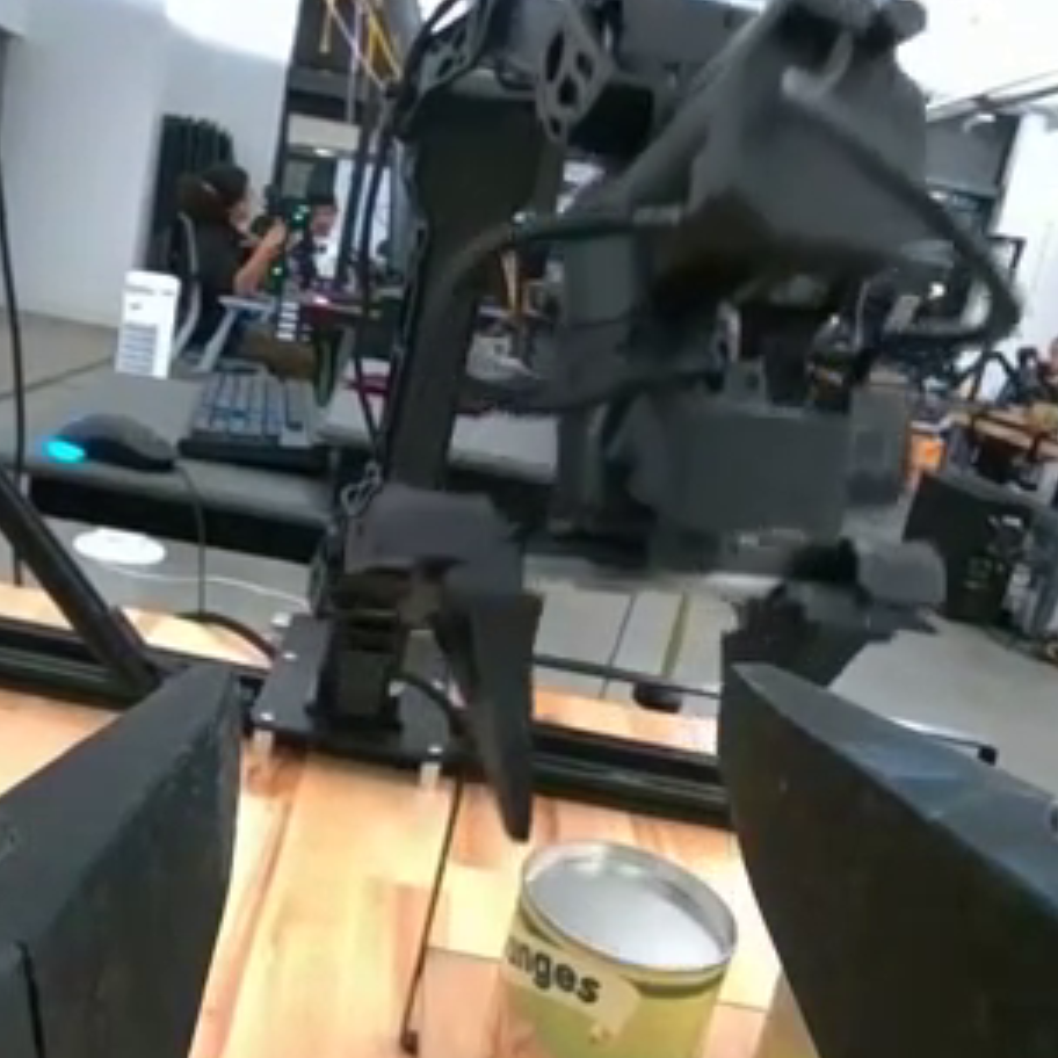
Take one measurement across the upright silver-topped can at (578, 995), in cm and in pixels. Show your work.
Real span ≈ 6.5 cm
Edges: (497, 975), (706, 1027)
Span in pixels = √((706 - 497)² + (1027 - 975)²) = 215 px
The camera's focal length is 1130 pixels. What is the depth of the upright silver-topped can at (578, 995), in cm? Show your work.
Depth = focal length × real span / span in pixels = 1130 × 6.5 / 215 = 34.2 cm
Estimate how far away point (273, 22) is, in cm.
500.5
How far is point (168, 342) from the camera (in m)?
3.54
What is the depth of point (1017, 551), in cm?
405.5
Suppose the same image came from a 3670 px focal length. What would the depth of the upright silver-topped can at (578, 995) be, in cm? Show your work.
Depth = focal length × real span / span in pixels = 3670 × 6.5 / 215 = 111.0 cm
